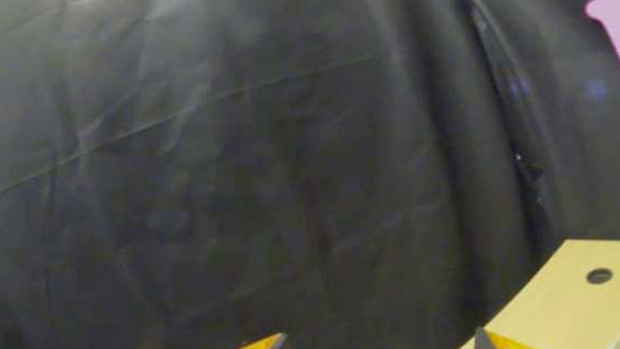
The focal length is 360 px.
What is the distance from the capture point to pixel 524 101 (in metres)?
0.85

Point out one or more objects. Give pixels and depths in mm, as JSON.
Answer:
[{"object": "light wooden table", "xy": [553, 301], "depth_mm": 545}]

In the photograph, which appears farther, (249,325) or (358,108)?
(358,108)

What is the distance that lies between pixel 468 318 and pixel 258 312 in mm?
525

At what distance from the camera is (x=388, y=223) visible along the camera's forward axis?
76.0 cm

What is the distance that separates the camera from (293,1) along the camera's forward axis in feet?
2.54

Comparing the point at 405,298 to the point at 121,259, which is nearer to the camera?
the point at 121,259

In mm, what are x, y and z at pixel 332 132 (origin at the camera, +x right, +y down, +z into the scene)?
(45, -101, 758)

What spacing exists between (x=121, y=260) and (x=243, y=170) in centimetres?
31.7

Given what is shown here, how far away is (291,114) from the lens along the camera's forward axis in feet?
2.43

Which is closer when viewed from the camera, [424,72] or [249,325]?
[249,325]

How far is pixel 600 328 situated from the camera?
0.40 metres

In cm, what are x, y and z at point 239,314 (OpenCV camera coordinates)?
(-14.8, 30.5, 65.4)

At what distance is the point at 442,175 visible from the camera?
799 mm

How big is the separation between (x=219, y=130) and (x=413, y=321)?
63.6cm

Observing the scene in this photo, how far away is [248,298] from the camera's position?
0.66 meters

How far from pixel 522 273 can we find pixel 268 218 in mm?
698

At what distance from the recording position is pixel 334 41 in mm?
787
